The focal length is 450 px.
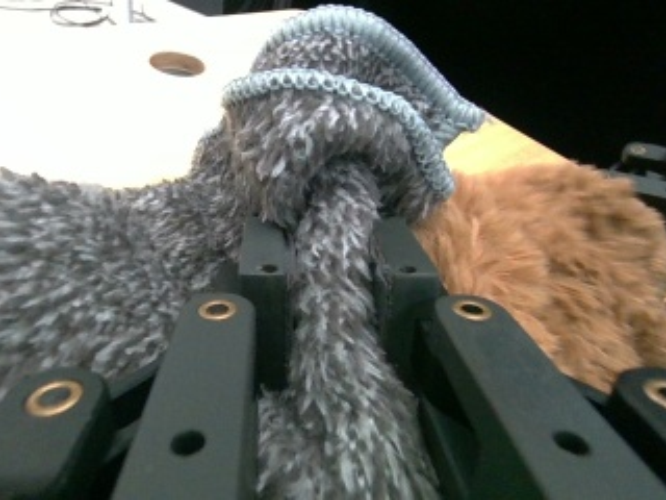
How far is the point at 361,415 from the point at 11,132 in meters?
0.304

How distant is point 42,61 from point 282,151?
1.146 ft

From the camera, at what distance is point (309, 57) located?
0.353 ft

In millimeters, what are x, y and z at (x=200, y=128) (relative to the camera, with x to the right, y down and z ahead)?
(-99, -91, 328)

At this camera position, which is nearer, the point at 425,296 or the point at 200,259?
the point at 425,296

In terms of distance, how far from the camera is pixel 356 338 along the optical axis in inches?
3.29

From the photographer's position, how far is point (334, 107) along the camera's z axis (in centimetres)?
9.8

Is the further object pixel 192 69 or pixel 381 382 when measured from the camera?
pixel 192 69

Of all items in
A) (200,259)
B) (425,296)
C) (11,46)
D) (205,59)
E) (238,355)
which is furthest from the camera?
(205,59)

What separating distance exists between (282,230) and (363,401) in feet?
0.130

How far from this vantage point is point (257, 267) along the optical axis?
83 mm

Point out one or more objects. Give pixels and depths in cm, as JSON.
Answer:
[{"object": "grey fuzzy sock", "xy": [340, 126], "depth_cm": 9.8}]

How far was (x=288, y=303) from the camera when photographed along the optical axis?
0.280ft

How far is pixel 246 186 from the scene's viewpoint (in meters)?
0.103

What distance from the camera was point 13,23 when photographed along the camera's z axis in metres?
1.581

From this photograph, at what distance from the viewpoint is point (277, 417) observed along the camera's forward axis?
0.258ft

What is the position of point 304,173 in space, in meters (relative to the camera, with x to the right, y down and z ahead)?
(-0.006, -0.016, 0.097)

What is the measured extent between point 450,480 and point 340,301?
35mm
